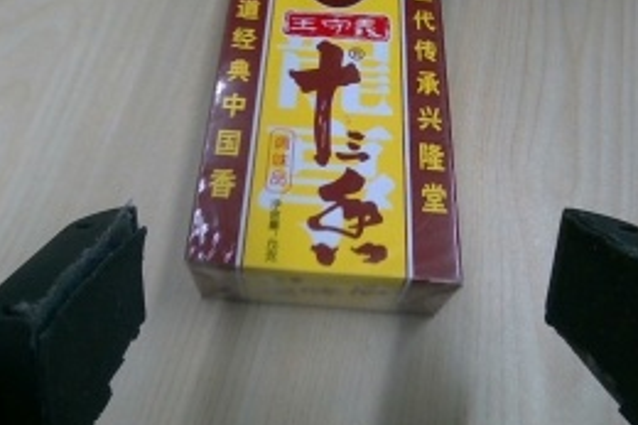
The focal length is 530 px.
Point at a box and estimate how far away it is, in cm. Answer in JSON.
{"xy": [327, 217], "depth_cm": 11.6}
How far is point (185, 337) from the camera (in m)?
0.128
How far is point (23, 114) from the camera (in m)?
0.155
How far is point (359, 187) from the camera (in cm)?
11.9
